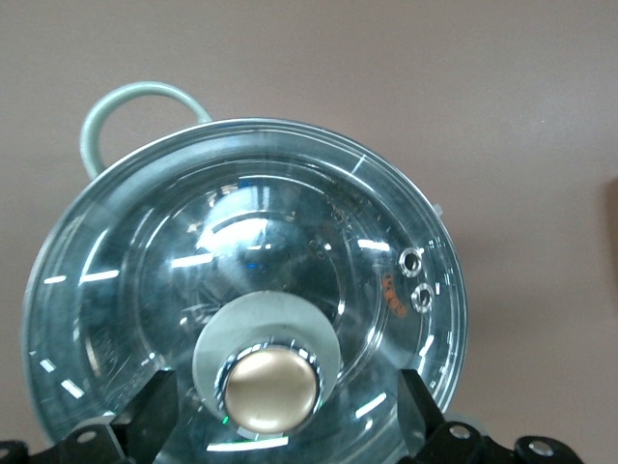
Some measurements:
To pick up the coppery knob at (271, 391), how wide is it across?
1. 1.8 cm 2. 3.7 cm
2
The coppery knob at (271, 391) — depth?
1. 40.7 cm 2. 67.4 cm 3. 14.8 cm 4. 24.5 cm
3
